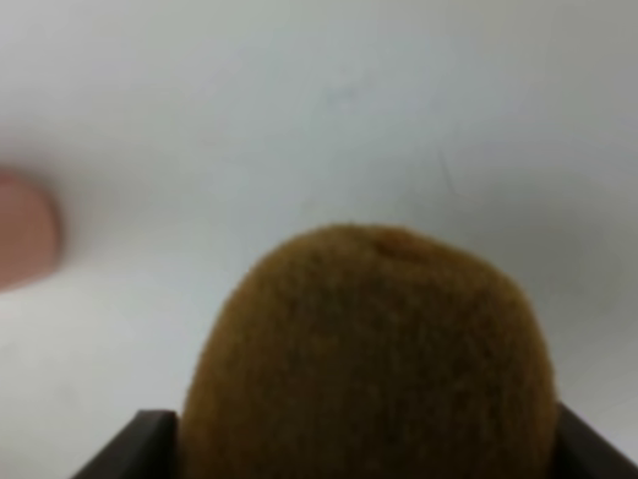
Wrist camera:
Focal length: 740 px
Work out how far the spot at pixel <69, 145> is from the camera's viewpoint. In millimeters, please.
About 174 millimeters.
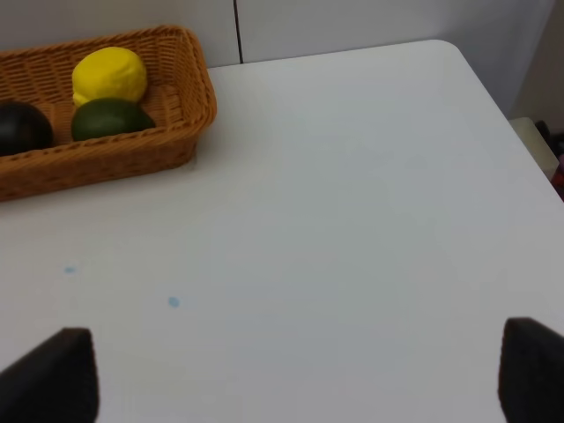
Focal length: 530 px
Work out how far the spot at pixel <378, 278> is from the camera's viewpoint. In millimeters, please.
About 434 millimeters.
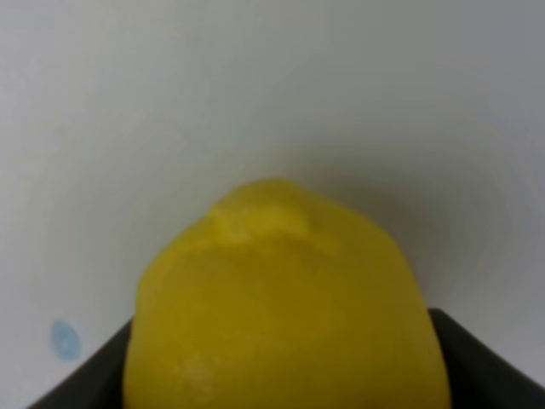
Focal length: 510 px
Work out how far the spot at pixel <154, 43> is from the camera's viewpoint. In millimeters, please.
About 118 millimeters.
